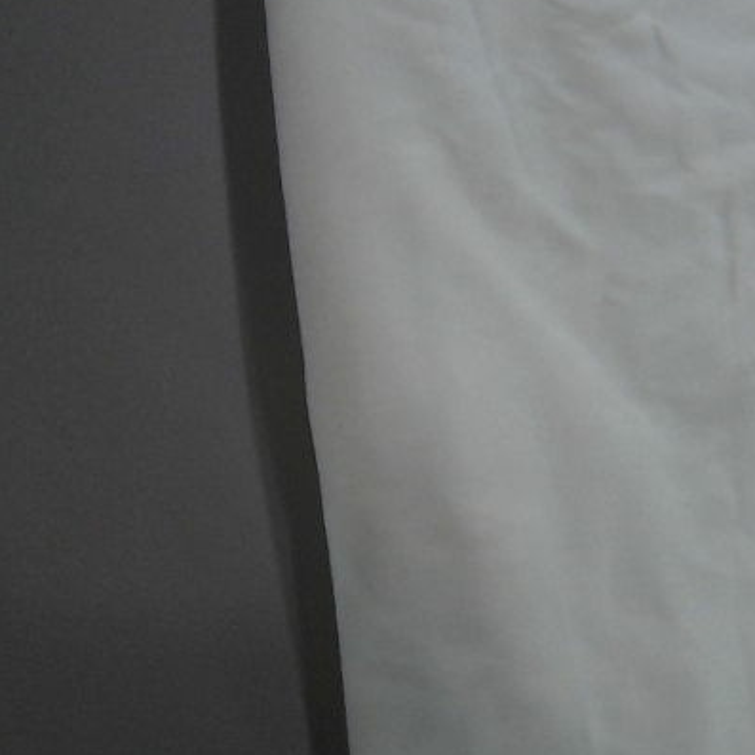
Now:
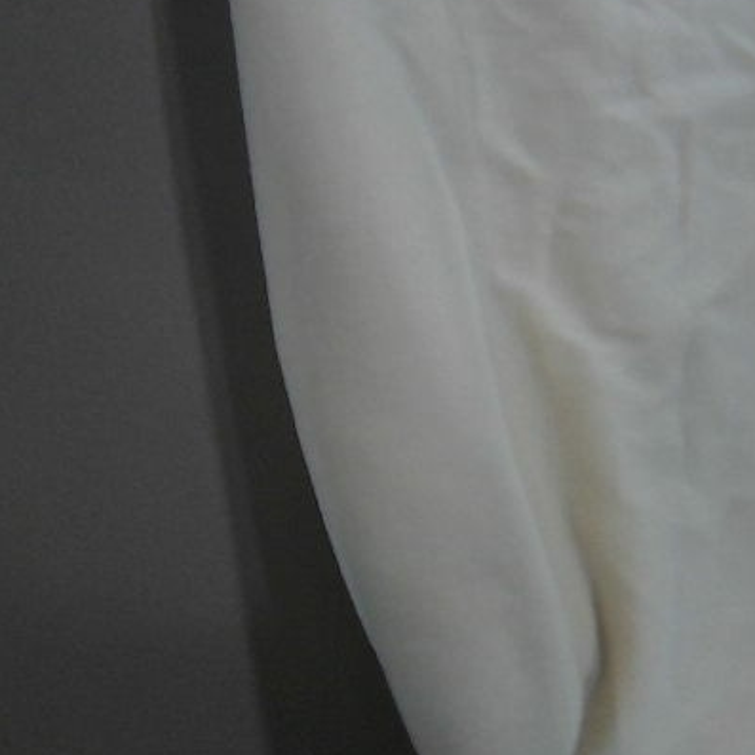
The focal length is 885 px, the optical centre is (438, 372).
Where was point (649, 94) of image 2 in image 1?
[693, 167]
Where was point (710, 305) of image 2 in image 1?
out of view
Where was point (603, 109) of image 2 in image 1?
[651, 184]
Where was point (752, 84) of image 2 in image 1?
out of view
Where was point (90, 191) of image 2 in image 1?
[184, 287]
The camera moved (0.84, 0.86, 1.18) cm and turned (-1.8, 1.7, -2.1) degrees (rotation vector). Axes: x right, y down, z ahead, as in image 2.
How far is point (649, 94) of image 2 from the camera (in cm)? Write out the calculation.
Same point in image 1: (693, 167)
Lens distortion: small
With the camera's turn undone = (693, 167) rotated by (1.8, -1.7, 2.1) degrees = (674, 148)
Parallax in y = 148 - 94 = 54 px
Pixels from centre = 148 - 372 = -224 px
Depth = (focal length * move down - pixels from centre * move ahead) / parallax = (885 * 0.86 - (-224) * 1.18) / 54 = (761.1 - (-264.32)) / 54 = 1025.42 / 54 = 19.0 cm
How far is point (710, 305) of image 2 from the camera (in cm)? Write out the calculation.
Same point in image 1: out of view, so can't triangulate
Estimated depth ≈ 18.6 cm
